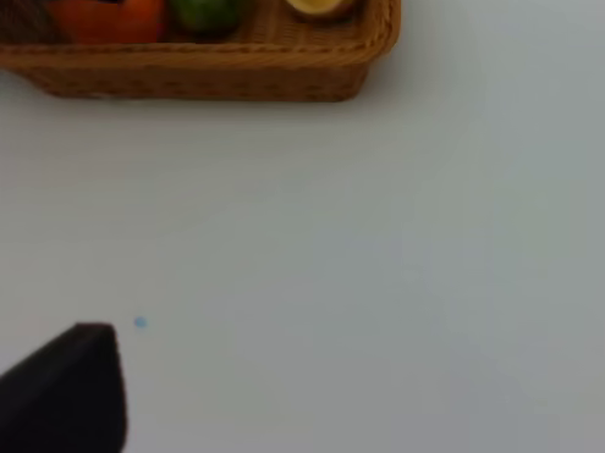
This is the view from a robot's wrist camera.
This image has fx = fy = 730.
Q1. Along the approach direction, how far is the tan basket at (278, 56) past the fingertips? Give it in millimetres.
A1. ~362 millimetres

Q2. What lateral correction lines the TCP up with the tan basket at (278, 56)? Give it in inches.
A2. left by 2.9 inches

